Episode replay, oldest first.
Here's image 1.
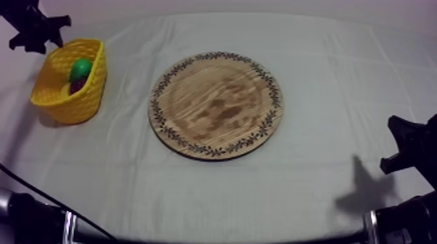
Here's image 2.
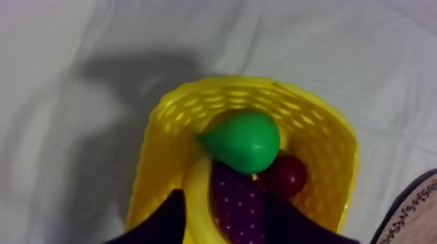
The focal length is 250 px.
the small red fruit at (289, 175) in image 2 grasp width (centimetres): 4.7
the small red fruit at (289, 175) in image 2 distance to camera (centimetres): 27.3
